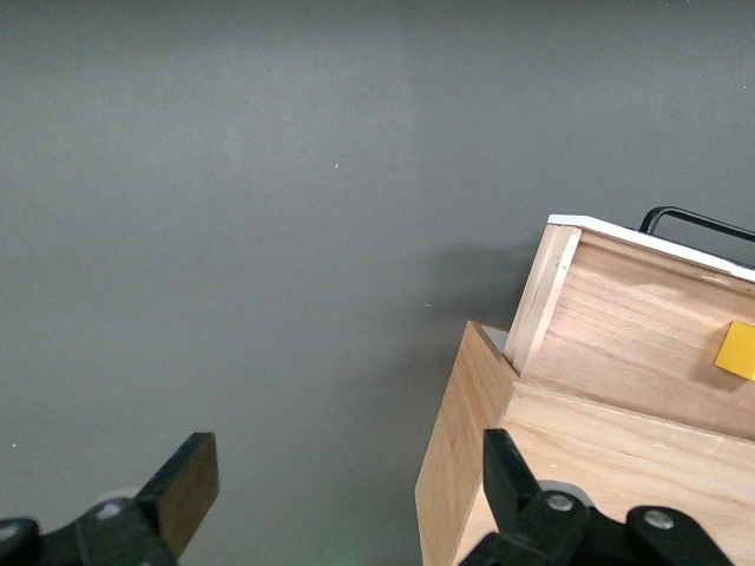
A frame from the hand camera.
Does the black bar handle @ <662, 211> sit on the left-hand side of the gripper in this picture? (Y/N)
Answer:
N.
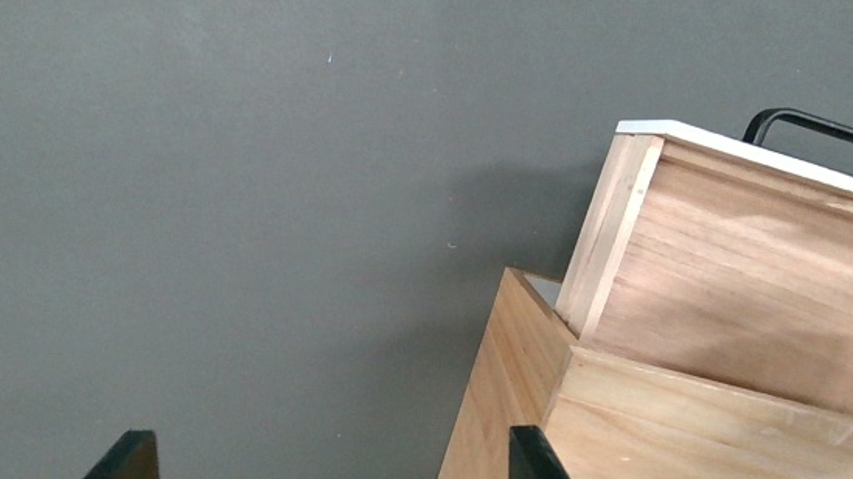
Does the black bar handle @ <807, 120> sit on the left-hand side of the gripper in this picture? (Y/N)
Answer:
N.
